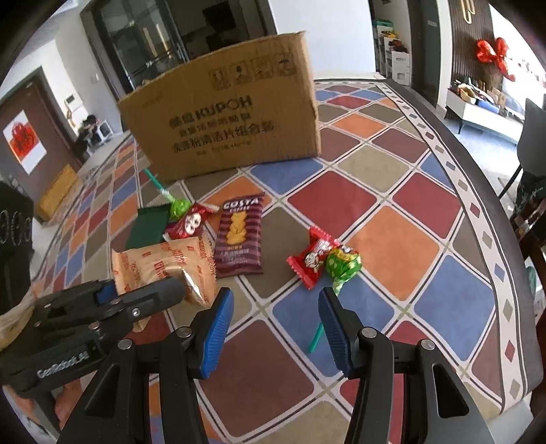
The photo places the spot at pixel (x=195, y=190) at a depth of 255 mm.
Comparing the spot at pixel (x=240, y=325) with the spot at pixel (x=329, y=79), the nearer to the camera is the spot at pixel (x=240, y=325).
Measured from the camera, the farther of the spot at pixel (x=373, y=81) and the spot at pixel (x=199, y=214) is the spot at pixel (x=373, y=81).
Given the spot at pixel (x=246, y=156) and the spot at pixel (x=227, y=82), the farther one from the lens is the spot at pixel (x=246, y=156).
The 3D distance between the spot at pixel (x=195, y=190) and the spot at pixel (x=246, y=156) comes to 79 mm.
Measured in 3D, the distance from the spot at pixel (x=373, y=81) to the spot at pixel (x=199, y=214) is 576 mm.
